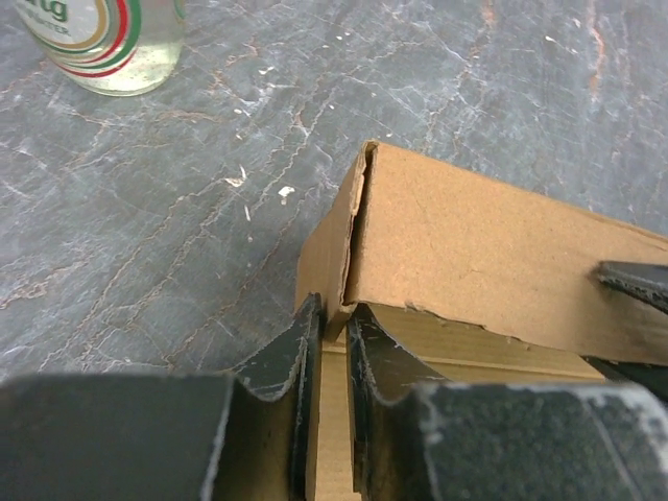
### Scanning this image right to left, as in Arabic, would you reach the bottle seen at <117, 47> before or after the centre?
after

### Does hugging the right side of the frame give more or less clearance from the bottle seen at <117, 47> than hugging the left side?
more

